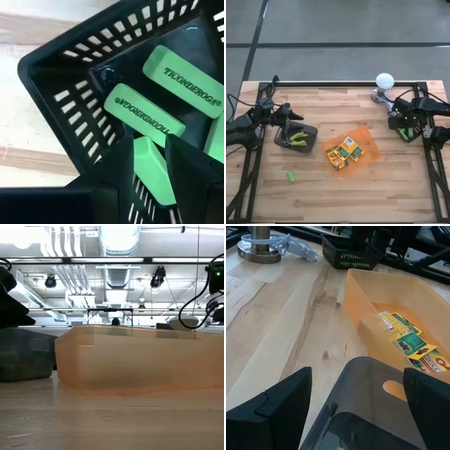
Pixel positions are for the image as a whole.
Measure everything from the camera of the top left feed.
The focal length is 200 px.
Q: How far is the green eraser seen at (150, 169) from the end effector fingertips?
A: 0.040 m
